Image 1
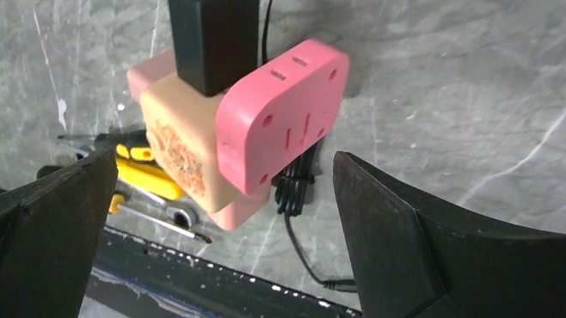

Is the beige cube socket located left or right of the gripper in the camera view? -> Left
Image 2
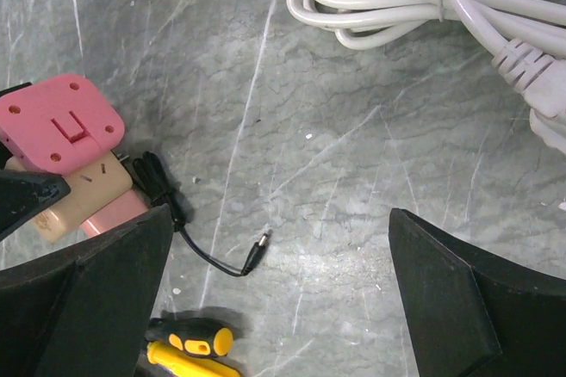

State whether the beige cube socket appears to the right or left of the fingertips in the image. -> Left
